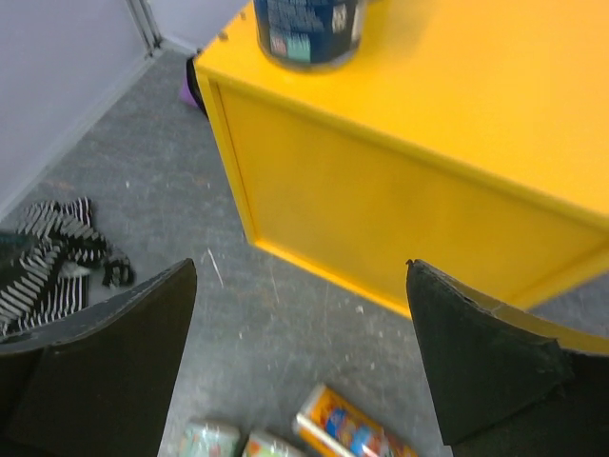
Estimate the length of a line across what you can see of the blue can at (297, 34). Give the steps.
Actual size ≈ 7.5 cm
Edge pixels: (258, 34), (360, 34)
Size in the image = 360 - 258 = 102 px
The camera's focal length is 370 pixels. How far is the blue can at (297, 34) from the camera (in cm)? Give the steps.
Depth = focal length · actual size / size in the image = 370 · 7.5 / 102 = 27.2 cm
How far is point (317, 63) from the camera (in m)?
0.274
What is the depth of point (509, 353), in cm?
7.5
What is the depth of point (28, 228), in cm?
57.2
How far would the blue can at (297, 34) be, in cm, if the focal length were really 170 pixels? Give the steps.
Depth = focal length · actual size / size in the image = 170 · 7.5 / 102 = 12.5 cm
